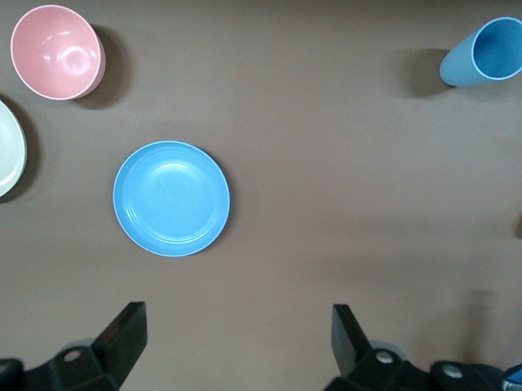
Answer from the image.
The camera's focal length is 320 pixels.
Measure the width of the blue plate from the image. Measure in inches. Leave out the unit. -> 8
If I drew a straight line from the blue plate @ (171, 195) to the small pink bowl @ (57, 49), how long would it be? Measure in inches. Leave out the unit. -> 12
From the camera, how far is the small pink bowl? Measure in inches. Leave out the unit. -> 20
